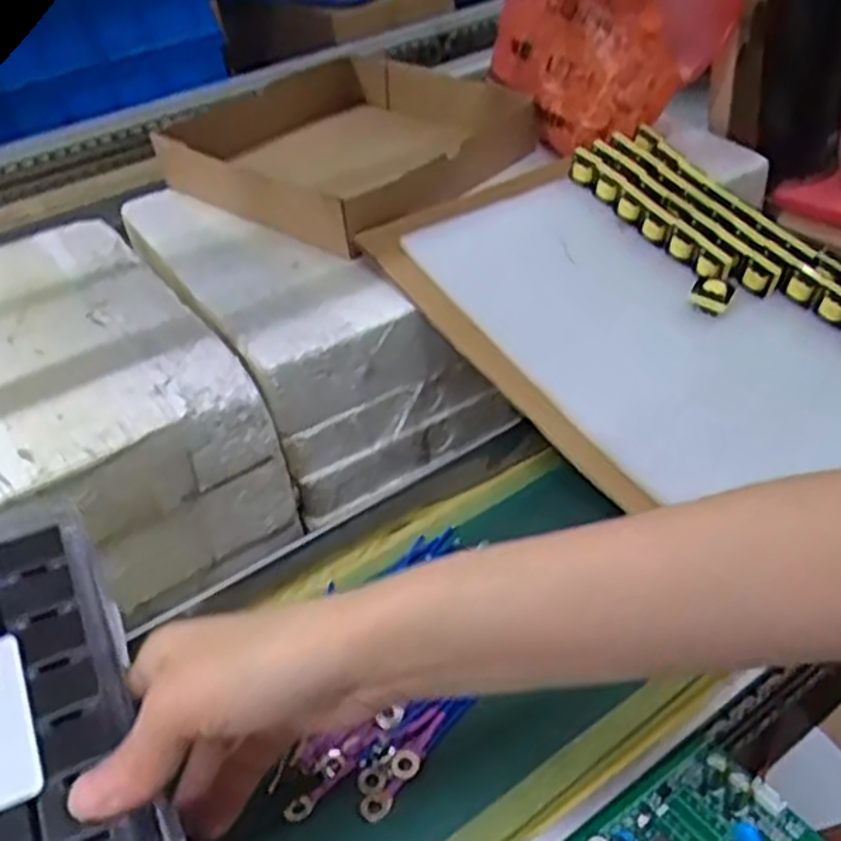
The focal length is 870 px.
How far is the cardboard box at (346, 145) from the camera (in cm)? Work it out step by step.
Edges: (217, 207), (514, 92)
Real size ≈ 26.3 cm
Apparent size = √((514 - 217)² + (207 - 92)²) = 318 px
Depth = focal length × real size / apparent size = 870 × 26.3 / 318 = 72.0 cm
